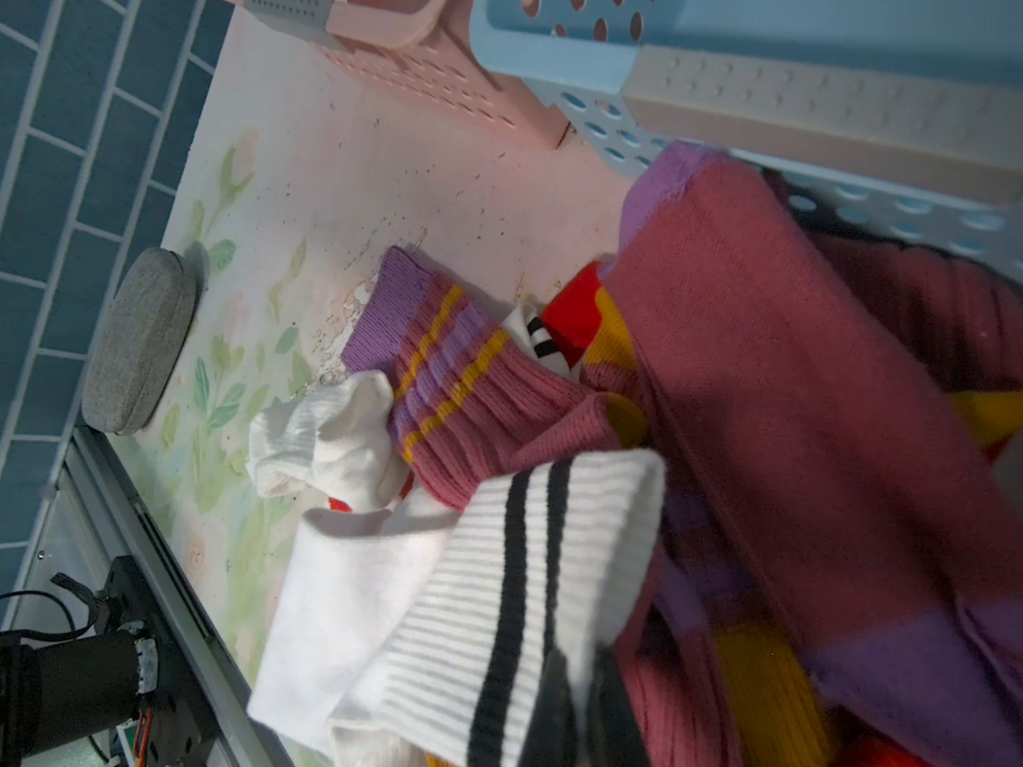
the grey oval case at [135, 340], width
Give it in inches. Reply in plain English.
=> The true width of the grey oval case at [135, 340] is 3.0 inches.
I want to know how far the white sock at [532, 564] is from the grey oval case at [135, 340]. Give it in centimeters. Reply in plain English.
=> The Euclidean distance from the white sock at [532, 564] to the grey oval case at [135, 340] measures 45.5 centimeters.
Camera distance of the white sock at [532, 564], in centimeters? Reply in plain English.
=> The white sock at [532, 564] has a depth from the camera of 11.2 centimeters.
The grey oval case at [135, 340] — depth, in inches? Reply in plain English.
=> The distance from the camera to the grey oval case at [135, 340] is 15.0 inches.
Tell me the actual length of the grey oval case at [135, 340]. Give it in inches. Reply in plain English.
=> Measured end to end, the grey oval case at [135, 340] is approximately 6.5 inches.
